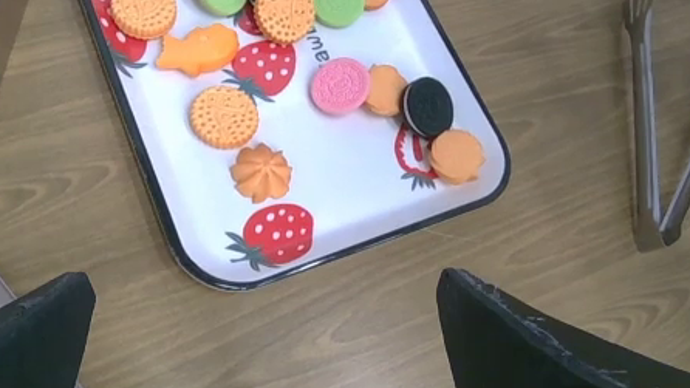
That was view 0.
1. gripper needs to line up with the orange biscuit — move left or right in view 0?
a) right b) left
b)
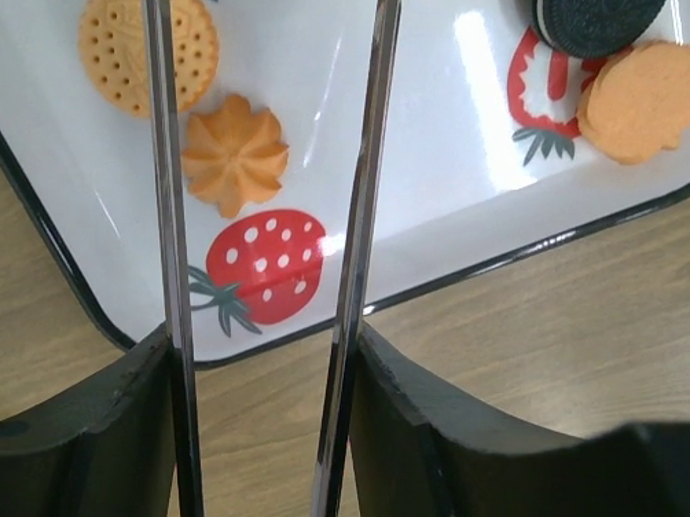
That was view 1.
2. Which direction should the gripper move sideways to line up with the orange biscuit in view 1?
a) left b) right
a)
